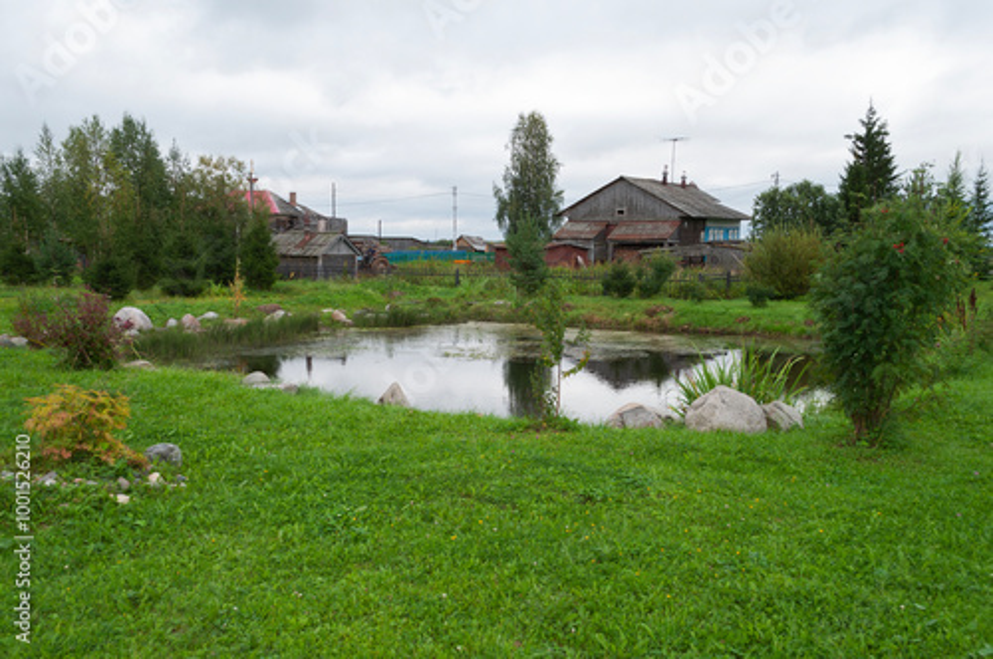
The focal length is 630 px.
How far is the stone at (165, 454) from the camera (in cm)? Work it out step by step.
Edge pixels: (144, 451), (182, 456)
Real size ≈ 34.4 cm
Size in pixels = √((182 − 144)² + (456 − 451)²) = 38 px
Depth = focal length × real size / size in pixels = 630 × 34.4 / 38 = 570.3 cm
